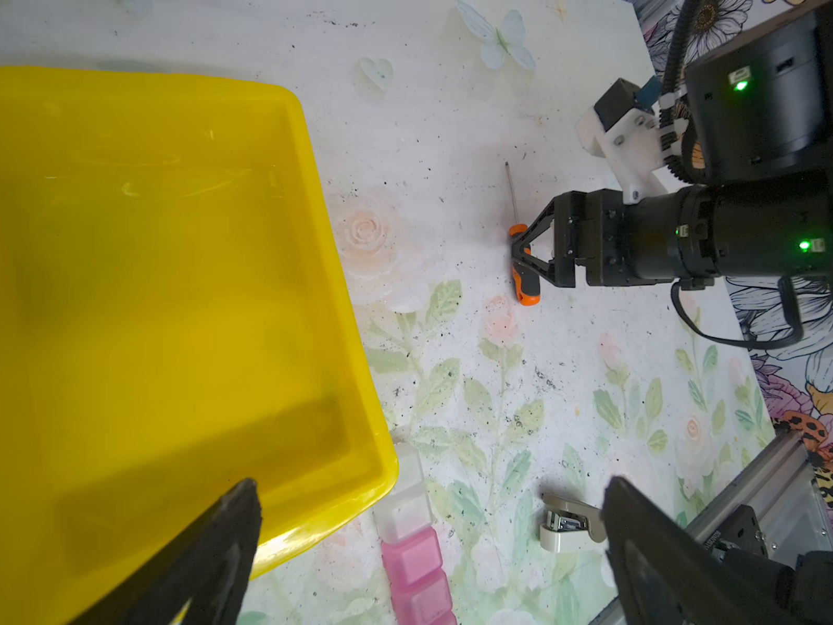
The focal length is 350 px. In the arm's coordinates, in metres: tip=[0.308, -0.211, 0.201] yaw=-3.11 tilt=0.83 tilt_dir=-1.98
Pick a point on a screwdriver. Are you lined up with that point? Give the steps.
Screwdriver: at (525, 271)
Where the gripper would land if lowered straight down: (324, 441)
Gap right in the image ≈ 0.178 m
Gap up in the image ≈ 0.141 m
Image right, in the arm's axes = (cos(yaw), sin(yaw)) = (cos(-3.11), sin(-3.11)) = (-1.000, -0.032)
Image up, in the arm's axes = (-sin(yaw), cos(yaw)) = (0.032, -1.000)
Move = gap right × image right + gap up × image up = 0.178 × (-1.000, -0.032) + 0.141 × (0.032, -1.000) = (-0.173, -0.147) m
Target = tip + move = (0.308, -0.211) + (-0.173, -0.147) = (0.135, -0.358) m
Length of the move = √((-0.173)² + (-0.147)²) = 0.227 m
Lined up (within 0.02 m)? 0.227 ≥ 0.02, so no
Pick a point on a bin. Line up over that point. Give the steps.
Bin: at (135, 271)
Where the gripper would land if lowered straight down: (324, 441)
Gap right in the image ≈ -0.126 m
Gap up in the image ≈ 0.103 m
Image right, in the arm's axes = (cos(yaw), sin(yaw)) = (cos(-3.11), sin(-3.11)) = (-1.000, -0.032)
Image up, in the arm's axes = (-sin(yaw), cos(yaw)) = (0.032, -1.000)
Move = gap right × image right + gap up × image up = -0.126 × (-1.000, -0.032) + 0.103 × (0.032, -1.000) = (0.129, -0.099) m
Target = tip + move = (0.308, -0.211) + (0.129, -0.099) = (0.437, -0.310) m
Length of the move = √(0.129² + (-0.099)²) = 0.163 m
Lined up already (within 0.02 m)? 0.163 ≥ 0.02, so no
